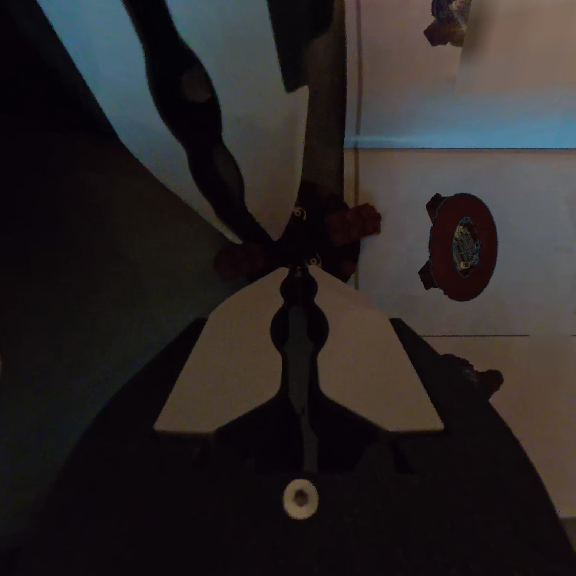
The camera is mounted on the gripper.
depth of the point at (15, 314)
Use a full sentence. -> The distance from the camera to the point at (15, 314) is 16.6 centimetres.
In three-dimensional space, how far apart are the point at (30, 109) and the point at (149, 396)? Use a full sentence. -> The actual distance between the point at (30, 109) and the point at (149, 396) is close to 18.3 centimetres.
Less than 8 centimetres from the camera: is that where the point at (533, 116) is? -> No
Please tell me the depth of the point at (30, 109) as seen from the camera. Use a full sentence. -> The picture puts the point at (30, 109) at a depth of 16.6 centimetres.
Tell me which of the point at (51, 184) and the point at (191, 356) sits nearer to the lens. Use a full sentence. -> In the comparison between the point at (51, 184) and the point at (191, 356), the closer to the camera is the point at (191, 356).
Say the depth of the point at (318, 469). Use a full sentence. -> The distance from the camera to the point at (318, 469) is 15.6 centimetres.
How far away from the viewer does the point at (149, 396) sit? Tell me briefly. -> The point at (149, 396) sits 7.2 centimetres from the camera.
